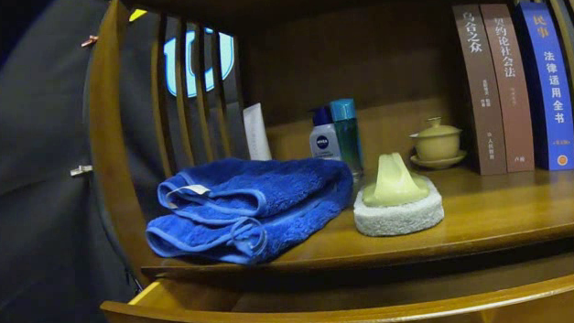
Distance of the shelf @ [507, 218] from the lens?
172 mm

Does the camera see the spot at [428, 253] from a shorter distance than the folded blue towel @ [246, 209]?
Yes

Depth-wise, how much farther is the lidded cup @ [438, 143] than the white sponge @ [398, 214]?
179 mm

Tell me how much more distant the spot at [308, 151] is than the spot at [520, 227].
405 mm

